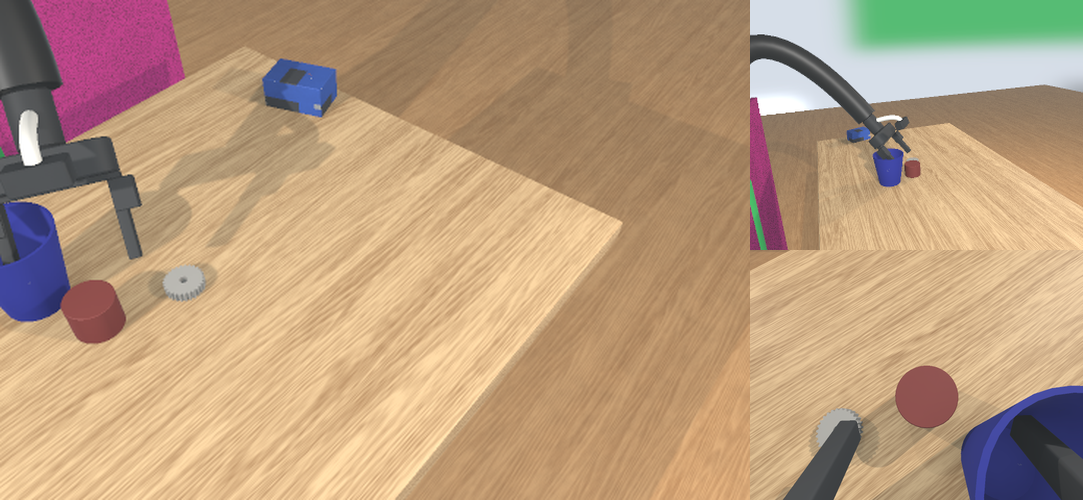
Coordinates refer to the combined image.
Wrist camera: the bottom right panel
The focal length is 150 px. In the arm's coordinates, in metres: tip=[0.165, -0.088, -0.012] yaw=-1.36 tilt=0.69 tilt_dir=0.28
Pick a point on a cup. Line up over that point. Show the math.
Cup: at (1008, 456)
Where the gripper would land if lowered vertically: (933, 426)
Gap right in the picture ≈ 0.064 m
Gap up in the picture ≈ -0.026 m
Picture right, in the arm's axes = (cos(yaw), sin(yaw)) = (cos(-1.36), sin(-1.36)) = (0.209, -0.978)
Picture up, in the arm's axes = (-sin(yaw), cos(yaw)) = (0.978, 0.209)
Move = gap right × picture right + gap up × picture up = 0.064 × (0.209, -0.978) + (-0.026) × (0.978, 0.209) = (-0.012, -0.068) m
Goal = tip + move = (0.165, -0.088) + (-0.012, -0.068) = (0.153, -0.156) m
Length of the move = √((-0.012)² + (-0.068)²) = 0.069 m
Lined up before moving (within 0.02 m)? 0.069 ≥ 0.02, so no
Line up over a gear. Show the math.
Gear: at (834, 421)
Where the gripper would land if lowered vertically: (933, 426)
Gap right in the picture ≈ -0.095 m
Gap up in the picture ≈ 0.007 m
Picture right, in the arm's axes = (cos(yaw), sin(yaw)) = (cos(-1.36), sin(-1.36)) = (0.209, -0.978)
Picture up, in the arm's axes = (-sin(yaw), cos(yaw)) = (0.978, 0.209)
Move = gap right × picture right + gap up × picture up = -0.095 × (0.209, -0.978) + 0.007 × (0.978, 0.209) = (-0.013, 0.094) m
Goal = tip + move = (0.165, -0.088) + (-0.013, 0.094) = (0.152, 0.006) m
Length of the move = √((-0.013)² + 0.094²) = 0.095 m
Lined up before moving (within 0.02 m)? 0.095 ≥ 0.02, so no
